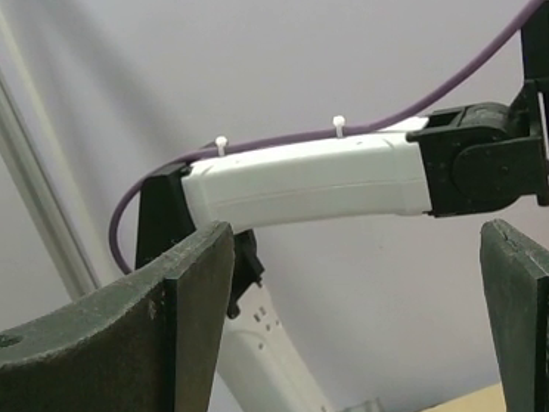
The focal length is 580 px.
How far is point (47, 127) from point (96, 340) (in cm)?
77.8

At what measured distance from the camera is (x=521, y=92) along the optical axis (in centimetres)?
33.5

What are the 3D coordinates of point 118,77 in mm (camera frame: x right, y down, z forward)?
(-202, -169, 787)

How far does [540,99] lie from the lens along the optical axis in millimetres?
327

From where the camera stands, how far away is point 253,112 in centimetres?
77.7

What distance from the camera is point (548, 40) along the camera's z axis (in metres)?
0.310

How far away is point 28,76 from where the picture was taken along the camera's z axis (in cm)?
79.9

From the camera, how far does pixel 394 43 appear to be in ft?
2.398

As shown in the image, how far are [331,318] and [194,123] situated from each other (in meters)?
0.328

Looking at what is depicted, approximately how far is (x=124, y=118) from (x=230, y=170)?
428mm

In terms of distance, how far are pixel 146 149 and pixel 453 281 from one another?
457mm

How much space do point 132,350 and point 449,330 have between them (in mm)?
785

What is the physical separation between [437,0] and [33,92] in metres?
0.540

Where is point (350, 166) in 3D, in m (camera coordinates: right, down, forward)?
(0.050, -0.026, 0.380)

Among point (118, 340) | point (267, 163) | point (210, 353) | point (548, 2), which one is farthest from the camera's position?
point (267, 163)

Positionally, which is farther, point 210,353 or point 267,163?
point 267,163

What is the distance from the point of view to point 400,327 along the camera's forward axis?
0.817m

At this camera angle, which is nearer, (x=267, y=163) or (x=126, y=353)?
(x=126, y=353)

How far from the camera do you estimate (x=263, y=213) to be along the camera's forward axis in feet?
1.375

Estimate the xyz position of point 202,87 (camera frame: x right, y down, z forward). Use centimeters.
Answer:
(-9.2, -15.6, 77.7)

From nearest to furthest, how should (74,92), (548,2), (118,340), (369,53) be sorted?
(118,340) → (548,2) → (369,53) → (74,92)

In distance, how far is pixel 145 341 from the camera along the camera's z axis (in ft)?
0.311

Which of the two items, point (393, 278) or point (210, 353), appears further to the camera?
point (393, 278)
